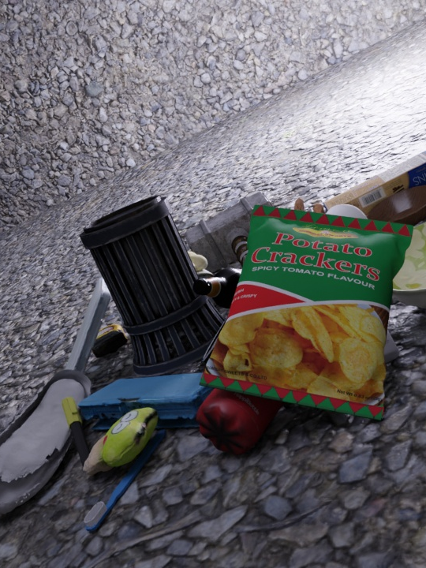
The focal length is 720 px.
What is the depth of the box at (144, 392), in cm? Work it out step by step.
Edges: (78, 405), (204, 399)
Physical size parallel to the image plane: about 17.2 cm
Apparent size = sqrt((204 - 78)^2 + (405 - 399)^2) = 126 px
Depth = focal length * physical size / apparent size = 720 * 17.2 / 126 = 98.3 cm
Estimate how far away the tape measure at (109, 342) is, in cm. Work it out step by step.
Edges: (91, 350), (124, 330)
Physical size parallel to the image plane: about 6.9 cm
Apparent size = sqrt((124 - 91)^2 + (350 - 330)^2) = 39 px
Depth = focal length * physical size / apparent size = 720 * 6.9 / 39 = 127.4 cm
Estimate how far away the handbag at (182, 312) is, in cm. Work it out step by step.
Edges: (201, 254), (133, 334)
Physical size parallel to the image plane: about 17.7 cm
Apparent size = sqrt((201 - 133)^2 + (334 - 254)^2) = 105 px
Depth = focal length * physical size / apparent size = 720 * 17.7 / 105 = 121.4 cm
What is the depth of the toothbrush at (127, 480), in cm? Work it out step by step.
Edges: (160, 429), (85, 530)
Physical size parallel to the image plane: about 15.0 cm
Apparent size = sqrt((160 - 85)^2 + (530 - 429)^2) = 126 px
Depth = focal length * physical size / apparent size = 720 * 15.0 / 126 = 85.7 cm
